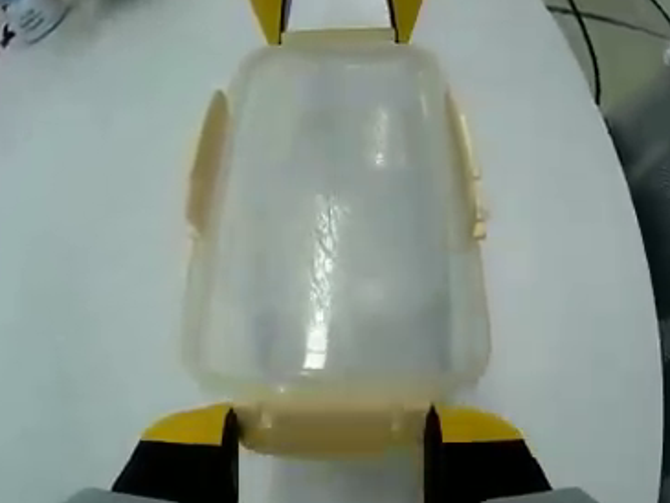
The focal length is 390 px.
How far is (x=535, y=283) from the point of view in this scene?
219mm

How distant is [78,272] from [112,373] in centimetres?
9.1

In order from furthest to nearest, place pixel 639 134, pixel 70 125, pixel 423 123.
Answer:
1. pixel 70 125
2. pixel 639 134
3. pixel 423 123

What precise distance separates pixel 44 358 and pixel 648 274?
0.451 m

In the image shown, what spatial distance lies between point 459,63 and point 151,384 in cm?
34.8

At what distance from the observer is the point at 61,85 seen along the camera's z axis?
37.8 centimetres

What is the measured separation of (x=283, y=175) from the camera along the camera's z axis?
0.218 metres

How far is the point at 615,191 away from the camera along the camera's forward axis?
0.236 metres

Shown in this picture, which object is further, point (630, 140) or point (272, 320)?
point (630, 140)

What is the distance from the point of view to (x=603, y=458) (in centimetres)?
16.7

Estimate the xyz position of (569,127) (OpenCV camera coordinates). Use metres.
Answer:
(0.191, -0.098, 0.263)

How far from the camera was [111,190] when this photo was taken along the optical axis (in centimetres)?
28.7

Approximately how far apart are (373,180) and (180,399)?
0.175 meters

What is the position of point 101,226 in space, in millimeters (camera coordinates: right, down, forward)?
(-188, -17, 273)

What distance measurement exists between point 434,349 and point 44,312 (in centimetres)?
29.1

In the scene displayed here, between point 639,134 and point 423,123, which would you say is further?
point 639,134

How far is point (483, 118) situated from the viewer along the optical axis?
27.4 cm

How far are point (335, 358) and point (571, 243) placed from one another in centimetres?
17.3

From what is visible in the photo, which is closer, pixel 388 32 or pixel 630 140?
pixel 388 32

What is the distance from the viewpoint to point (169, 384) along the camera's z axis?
0.218m

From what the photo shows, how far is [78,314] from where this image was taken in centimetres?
24.4

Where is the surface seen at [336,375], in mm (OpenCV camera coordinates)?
(1, 59, 177)

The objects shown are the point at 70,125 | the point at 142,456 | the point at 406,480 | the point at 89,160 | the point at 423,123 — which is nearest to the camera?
the point at 142,456
